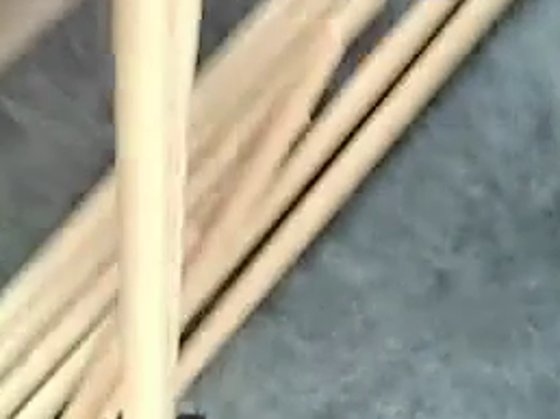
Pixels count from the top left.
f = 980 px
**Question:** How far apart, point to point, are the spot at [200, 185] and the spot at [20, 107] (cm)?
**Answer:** Approx. 4.1 cm.

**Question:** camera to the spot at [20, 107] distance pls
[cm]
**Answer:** Approx. 19.4 cm.

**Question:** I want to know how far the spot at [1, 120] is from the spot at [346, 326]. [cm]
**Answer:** Approx. 8.0 cm.

